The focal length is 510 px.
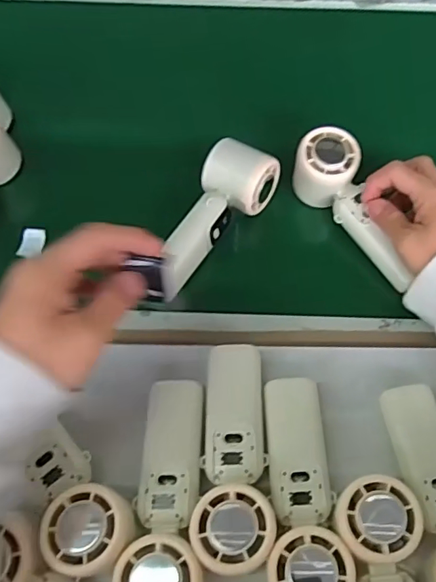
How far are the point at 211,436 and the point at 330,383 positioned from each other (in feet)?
0.36

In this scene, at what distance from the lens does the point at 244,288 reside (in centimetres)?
54.2

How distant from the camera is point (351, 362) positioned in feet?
1.40

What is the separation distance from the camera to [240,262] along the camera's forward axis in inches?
21.13

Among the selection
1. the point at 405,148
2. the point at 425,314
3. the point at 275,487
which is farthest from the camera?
the point at 405,148

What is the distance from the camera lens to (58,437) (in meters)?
0.38

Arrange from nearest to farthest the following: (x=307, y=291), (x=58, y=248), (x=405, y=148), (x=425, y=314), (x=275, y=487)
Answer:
(x=58, y=248) → (x=275, y=487) → (x=425, y=314) → (x=307, y=291) → (x=405, y=148)

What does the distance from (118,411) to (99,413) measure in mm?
15

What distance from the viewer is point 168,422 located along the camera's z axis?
0.39m

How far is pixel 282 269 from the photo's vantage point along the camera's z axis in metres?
0.55

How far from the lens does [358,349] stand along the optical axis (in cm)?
42.9

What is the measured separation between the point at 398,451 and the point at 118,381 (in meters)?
0.22

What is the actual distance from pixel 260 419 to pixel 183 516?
0.289ft

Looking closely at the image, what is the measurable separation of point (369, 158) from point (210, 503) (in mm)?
653

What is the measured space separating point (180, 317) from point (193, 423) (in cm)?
9.8

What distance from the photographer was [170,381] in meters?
0.41

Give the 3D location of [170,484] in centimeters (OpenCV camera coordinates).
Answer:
(-3.4, 14.0, 36.5)

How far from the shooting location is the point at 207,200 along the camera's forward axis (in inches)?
18.15

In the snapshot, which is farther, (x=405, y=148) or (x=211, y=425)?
(x=405, y=148)

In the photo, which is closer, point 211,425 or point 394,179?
point 211,425

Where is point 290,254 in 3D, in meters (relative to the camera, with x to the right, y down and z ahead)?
(0.078, -0.038, 0.545)

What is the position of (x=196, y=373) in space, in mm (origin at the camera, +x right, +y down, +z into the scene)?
(-17, 67, 410)

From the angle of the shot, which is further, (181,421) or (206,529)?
(181,421)
